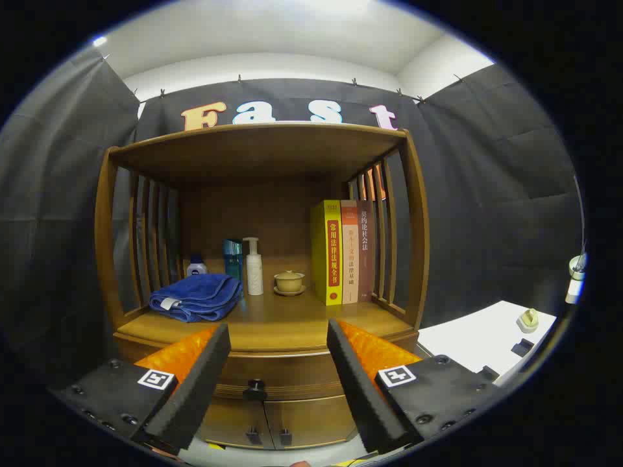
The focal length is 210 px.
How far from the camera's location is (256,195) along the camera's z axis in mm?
650

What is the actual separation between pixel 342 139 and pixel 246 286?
0.533 m

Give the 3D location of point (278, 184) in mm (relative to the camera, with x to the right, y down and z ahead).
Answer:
(-104, -184, 661)

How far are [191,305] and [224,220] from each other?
0.358 metres

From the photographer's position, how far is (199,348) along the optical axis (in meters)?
0.092

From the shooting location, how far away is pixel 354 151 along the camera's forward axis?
41.5 cm

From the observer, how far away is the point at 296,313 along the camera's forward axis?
17.17 inches

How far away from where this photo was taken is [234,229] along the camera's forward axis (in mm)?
635

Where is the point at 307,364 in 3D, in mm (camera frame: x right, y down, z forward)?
(3, 247, 280)

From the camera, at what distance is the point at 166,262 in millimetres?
502

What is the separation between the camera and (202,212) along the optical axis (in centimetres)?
62.1

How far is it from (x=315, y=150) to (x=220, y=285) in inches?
15.76

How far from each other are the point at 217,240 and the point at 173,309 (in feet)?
1.069

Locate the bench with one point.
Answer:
(274, 318)

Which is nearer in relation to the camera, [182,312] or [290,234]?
[182,312]

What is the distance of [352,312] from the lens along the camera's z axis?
43.5cm

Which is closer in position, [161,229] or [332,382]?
[332,382]
